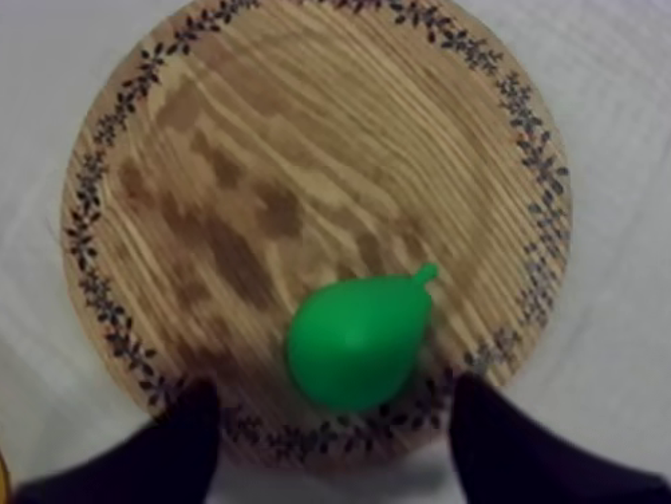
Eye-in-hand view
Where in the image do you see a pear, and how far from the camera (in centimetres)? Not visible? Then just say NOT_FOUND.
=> x=356, y=342, 25.9 cm
